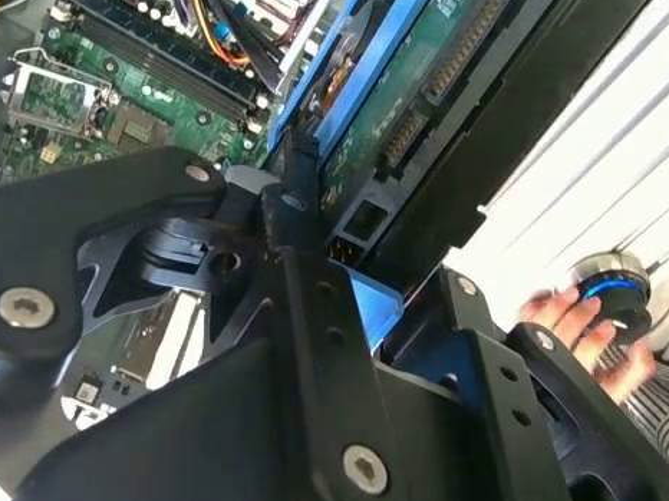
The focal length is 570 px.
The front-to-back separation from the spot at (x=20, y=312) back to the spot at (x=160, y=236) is 0.037 metres.
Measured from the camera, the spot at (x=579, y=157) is 0.446 metres away.
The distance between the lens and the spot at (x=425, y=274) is 0.129 metres.
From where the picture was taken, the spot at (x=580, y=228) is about 0.485 metres away.
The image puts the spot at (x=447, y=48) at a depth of 0.107 metres.
